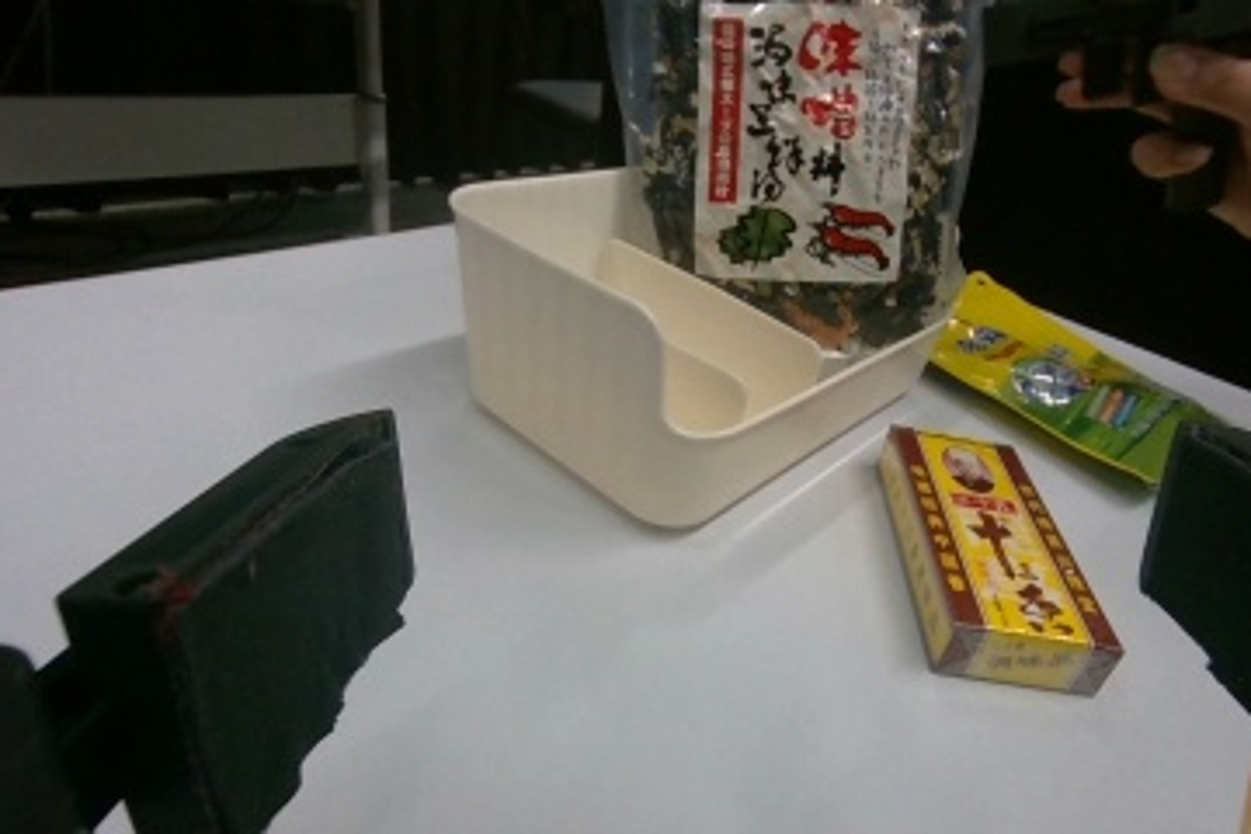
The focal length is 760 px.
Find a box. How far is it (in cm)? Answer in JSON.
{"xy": [1016, 627], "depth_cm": 24.2}
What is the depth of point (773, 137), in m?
0.339
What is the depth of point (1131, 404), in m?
0.391
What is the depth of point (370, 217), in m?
1.773
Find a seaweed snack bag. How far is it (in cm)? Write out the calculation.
Pixel: (800, 112)
Opposite edges: (644, 178), (964, 178)
Apparent size = 964 − 644 = 320 px
Real size ≈ 15.3 cm
Depth = focal length × real size ÷ apparent size = 760 × 15.3 ÷ 320 = 36.3 cm
